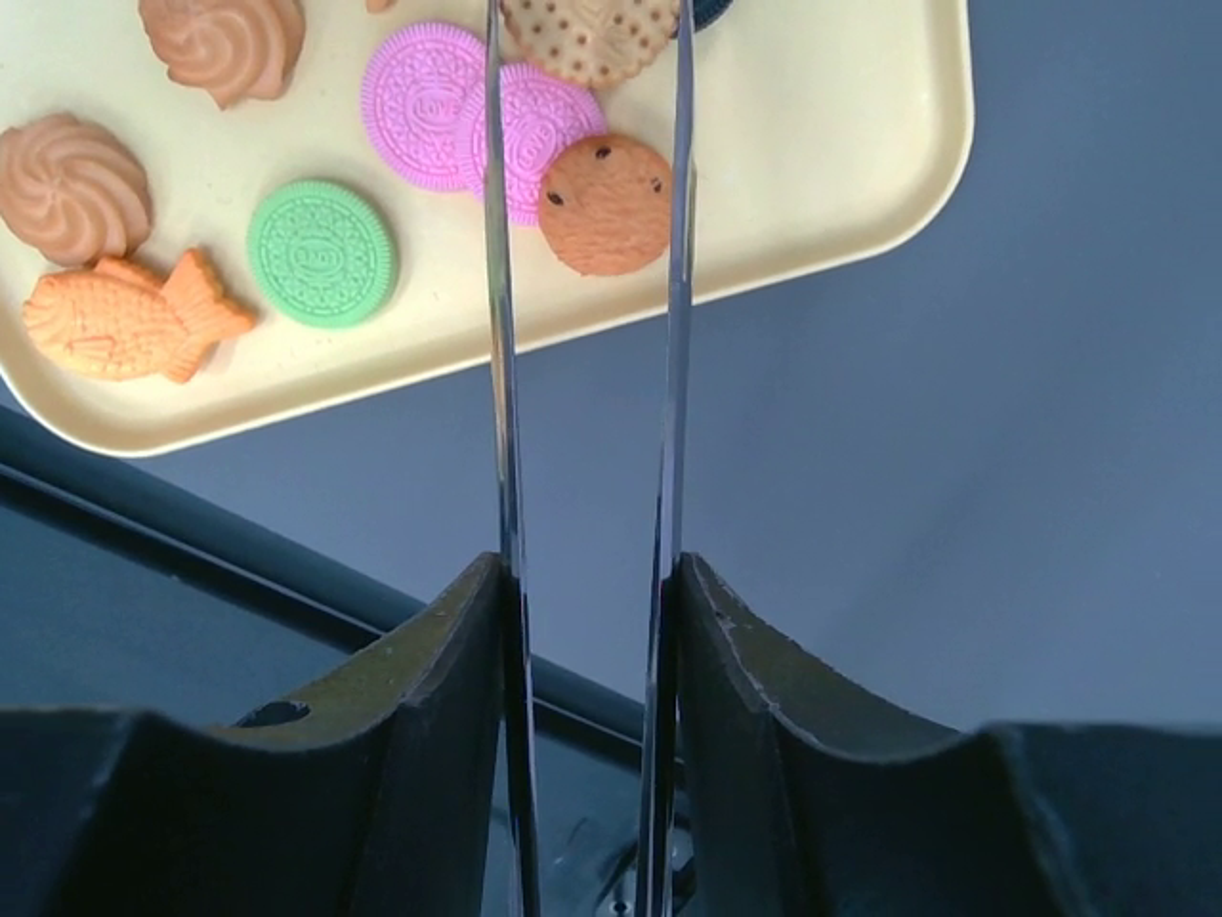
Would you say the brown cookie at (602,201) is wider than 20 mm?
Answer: Yes
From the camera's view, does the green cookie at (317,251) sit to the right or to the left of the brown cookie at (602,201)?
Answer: Left
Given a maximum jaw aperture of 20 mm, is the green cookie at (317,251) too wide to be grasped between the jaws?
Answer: Yes
